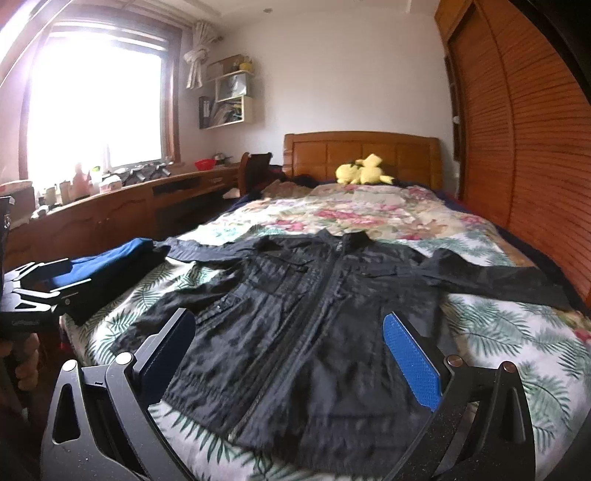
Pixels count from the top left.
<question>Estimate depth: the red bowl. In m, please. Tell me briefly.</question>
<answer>The camera sees the red bowl at a depth of 1.98 metres.</answer>
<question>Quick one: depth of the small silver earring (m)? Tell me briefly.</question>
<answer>I can't see the small silver earring here.</answer>
